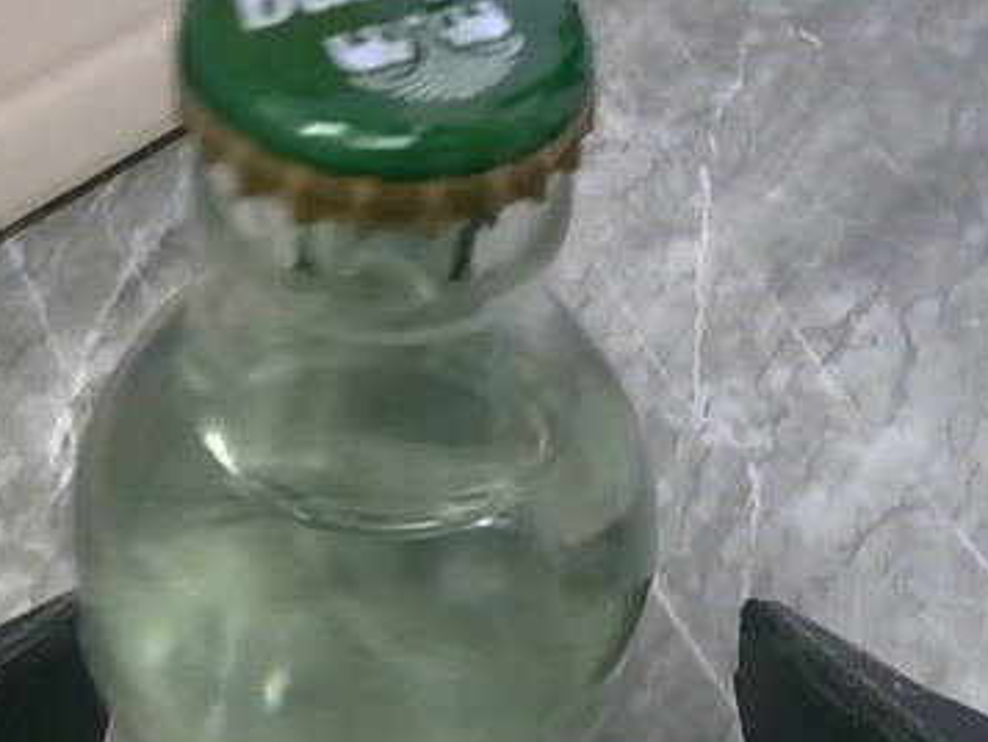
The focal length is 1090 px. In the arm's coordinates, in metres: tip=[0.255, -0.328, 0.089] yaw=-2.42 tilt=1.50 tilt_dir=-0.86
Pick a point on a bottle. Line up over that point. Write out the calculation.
Bottle: at (369, 483)
Where the gripper would land: (423, 620)
Offset right in the image ≈ -0.008 m
Offset up in the image ≈ -0.020 m (as if seen from straight overhead; perspective puts the point's pixel above the landing spot)
Image right, in the arm's axes = (cos(yaw), sin(yaw)) = (cos(-2.42), sin(-2.42)) = (-0.751, -0.661)
Image up, in the arm's axes = (-sin(yaw), cos(yaw)) = (0.661, -0.751)
Move = offset right × image right + offset up × image up = -0.008 × (-0.751, -0.661) + (-0.020) × (0.661, -0.751) = (-0.007, 0.020) m
Target = tip + move = (0.255, -0.328) + (-0.007, 0.020) = (0.248, -0.308) m
Length of the move = √((-0.007)² + 0.020²) = 0.021 m
Lined up to begin with (within 0.02 m)? 0.021 ≥ 0.02, so no
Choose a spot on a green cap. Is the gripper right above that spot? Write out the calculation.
Green cap: at (388, 67)
Where the gripper would land: (423, 620)
Offset right in the image ≈ -0.008 m
Offset up in the image ≈ -0.015 m (as if seen from straight overhead; perspective puts the point's pixel above the landing spot)
Image right, in the arm's axes = (cos(yaw), sin(yaw)) = (cos(-2.42), sin(-2.42)) = (-0.751, -0.661)
Image up, in the arm's axes = (-sin(yaw), cos(yaw)) = (0.661, -0.751)
Move = offset right × image right + offset up × image up = -0.008 × (-0.751, -0.661) + (-0.015) × (0.661, -0.751) = (-0.004, 0.017) m
Target = tip + move = (0.255, -0.328) + (-0.004, 0.017) = (0.251, -0.311) m
Length of the move = √((-0.004)² + 0.017²) = 0.017 m
Lined up (within 0.02 m)? 0.017 < 0.02, so yes
